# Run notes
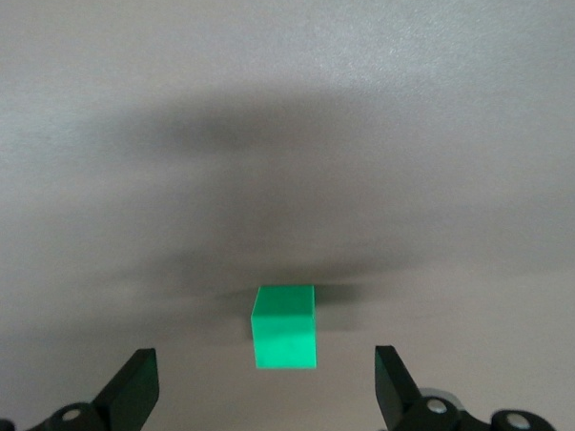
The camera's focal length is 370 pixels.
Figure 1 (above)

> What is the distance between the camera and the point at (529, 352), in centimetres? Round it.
From where the picture was taken, the point at (529, 352) is about 24 centimeters away.
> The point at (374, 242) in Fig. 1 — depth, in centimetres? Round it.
The camera's distance to the point at (374, 242) in Fig. 1 comes out to 22 centimeters.
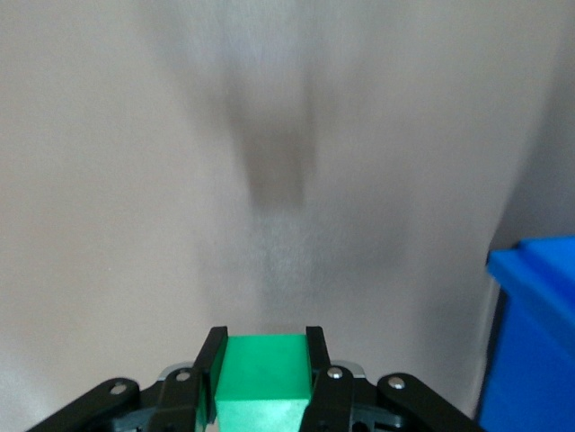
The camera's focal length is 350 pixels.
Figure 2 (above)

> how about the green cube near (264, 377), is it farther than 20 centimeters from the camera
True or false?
False.
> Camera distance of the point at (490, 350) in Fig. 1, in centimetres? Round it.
Looking through the camera, the point at (490, 350) in Fig. 1 is about 24 centimeters away.
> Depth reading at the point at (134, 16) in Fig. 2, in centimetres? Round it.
In camera coordinates, the point at (134, 16) in Fig. 2 has a depth of 19 centimeters.
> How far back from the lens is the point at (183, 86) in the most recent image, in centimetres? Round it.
The scene depth at the point at (183, 86) in the most recent image is 20 centimeters.
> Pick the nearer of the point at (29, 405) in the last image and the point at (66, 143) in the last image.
The point at (29, 405) in the last image and the point at (66, 143) in the last image differ in depth, and the closer of them is the point at (66, 143) in the last image.
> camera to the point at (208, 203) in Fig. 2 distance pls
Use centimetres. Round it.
The point at (208, 203) in Fig. 2 appears at a camera distance of 23 centimeters.
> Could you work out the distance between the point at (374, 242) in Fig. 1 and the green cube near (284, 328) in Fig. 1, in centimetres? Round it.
Measured in 3D, the distance from the point at (374, 242) in Fig. 1 to the green cube near (284, 328) in Fig. 1 is 7 centimeters.
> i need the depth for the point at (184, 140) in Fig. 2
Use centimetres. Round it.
Relative to the camera, the point at (184, 140) in Fig. 2 sits at a depth of 21 centimeters.
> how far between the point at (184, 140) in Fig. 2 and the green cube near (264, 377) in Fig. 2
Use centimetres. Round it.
The Euclidean distance from the point at (184, 140) in Fig. 2 to the green cube near (264, 377) in Fig. 2 measures 15 centimeters.
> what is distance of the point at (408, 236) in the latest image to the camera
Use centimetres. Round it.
The distance between the lens and the point at (408, 236) in the latest image is 25 centimeters.
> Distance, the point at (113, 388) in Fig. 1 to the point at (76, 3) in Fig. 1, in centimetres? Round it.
Measured in 3D, the distance from the point at (113, 388) in Fig. 1 to the point at (76, 3) in Fig. 1 is 19 centimeters.
